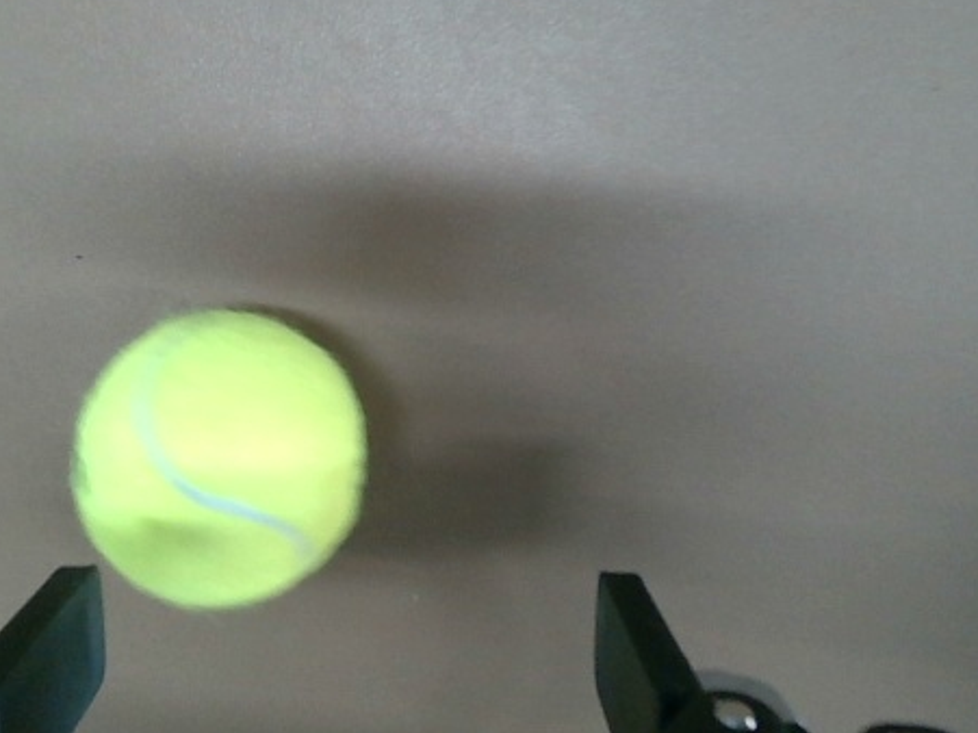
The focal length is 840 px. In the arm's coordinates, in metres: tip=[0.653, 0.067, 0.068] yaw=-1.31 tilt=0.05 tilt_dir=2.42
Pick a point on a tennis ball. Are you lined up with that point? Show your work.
Tennis ball: at (217, 473)
Going straight down, the gripper lands at: (382, 466)
Offset right in the image ≈ -0.031 m
Offset up in the image ≈ 0.018 m
Image right, in the arm's axes = (cos(yaw), sin(yaw)) = (cos(-1.31), sin(-1.31)) = (0.258, -0.966)
Image up, in the arm's axes = (-sin(yaw), cos(yaw)) = (0.966, 0.258)
Move = offset right · image right + offset up · image up = -0.031 · (0.258, -0.966) + 0.018 · (0.966, 0.258) = (0.009, 0.035) m
Target = tip + move = (0.653, 0.067) + (0.009, 0.035) = (0.662, 0.102) m
Distance to move = √(0.009² + 0.035²) = 0.036 m
Lined up (within 0.02 m)? 0.036 ≥ 0.02, so no
